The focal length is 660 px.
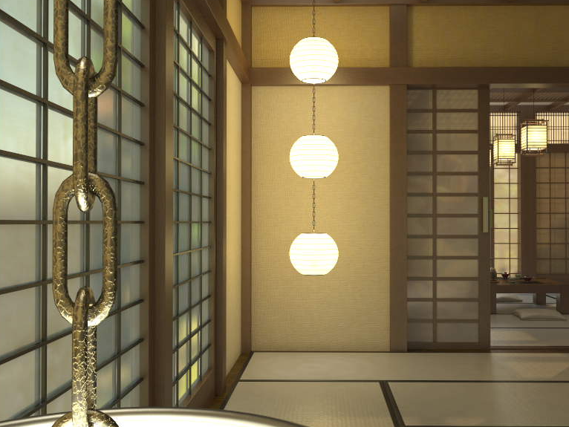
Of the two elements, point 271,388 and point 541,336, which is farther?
point 541,336

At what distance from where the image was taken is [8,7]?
149cm

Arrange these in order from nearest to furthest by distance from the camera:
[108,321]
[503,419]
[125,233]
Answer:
[108,321], [125,233], [503,419]

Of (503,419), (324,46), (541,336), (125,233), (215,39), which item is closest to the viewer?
(125,233)

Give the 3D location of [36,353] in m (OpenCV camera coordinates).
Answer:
(-0.60, 0.34, 1.63)

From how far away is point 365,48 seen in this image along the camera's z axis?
5.52m

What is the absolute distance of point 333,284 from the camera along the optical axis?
18.1ft

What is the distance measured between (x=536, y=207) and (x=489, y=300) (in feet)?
18.7

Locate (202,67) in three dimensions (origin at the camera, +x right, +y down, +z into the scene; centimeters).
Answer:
(-47, -83, 378)

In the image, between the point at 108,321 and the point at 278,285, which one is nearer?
the point at 108,321

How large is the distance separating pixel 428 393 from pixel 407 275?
5.38 ft

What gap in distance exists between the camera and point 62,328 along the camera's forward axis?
5.90 ft

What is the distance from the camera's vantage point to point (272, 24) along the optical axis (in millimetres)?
5573

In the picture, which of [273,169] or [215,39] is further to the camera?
[273,169]

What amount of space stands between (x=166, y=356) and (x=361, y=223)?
10.1 feet

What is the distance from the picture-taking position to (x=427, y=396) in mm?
4016

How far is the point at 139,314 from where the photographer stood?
8.31 feet

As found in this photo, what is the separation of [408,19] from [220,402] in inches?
136

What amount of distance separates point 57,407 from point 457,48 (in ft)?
15.3

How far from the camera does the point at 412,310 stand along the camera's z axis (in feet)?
18.4

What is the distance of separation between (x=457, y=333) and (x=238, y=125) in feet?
8.38

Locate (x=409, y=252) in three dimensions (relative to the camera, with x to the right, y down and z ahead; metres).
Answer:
(1.07, 0.33, 5.61)

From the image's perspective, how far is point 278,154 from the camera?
5556mm
